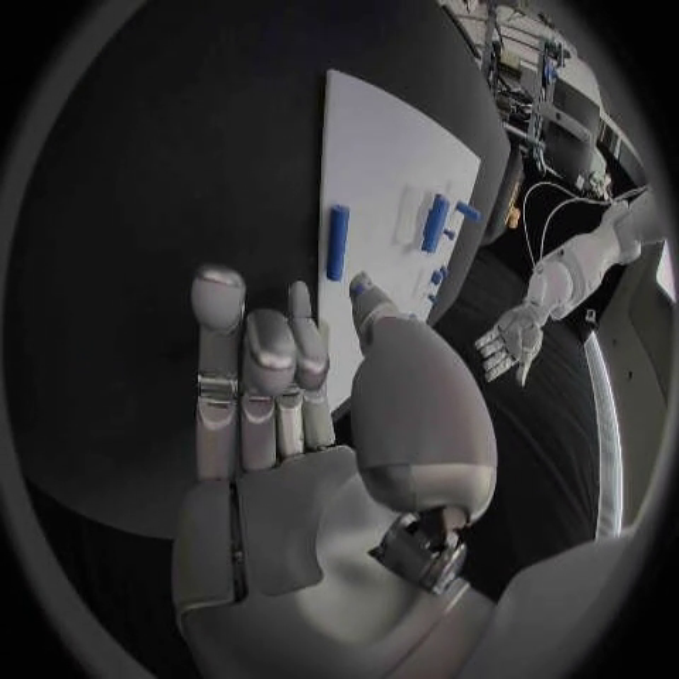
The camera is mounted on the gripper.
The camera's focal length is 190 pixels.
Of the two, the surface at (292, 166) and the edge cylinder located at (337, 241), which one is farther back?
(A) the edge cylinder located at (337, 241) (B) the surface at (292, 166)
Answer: A
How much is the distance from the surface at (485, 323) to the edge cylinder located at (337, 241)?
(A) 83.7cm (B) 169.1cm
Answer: B
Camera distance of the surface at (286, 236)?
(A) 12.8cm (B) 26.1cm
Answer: A
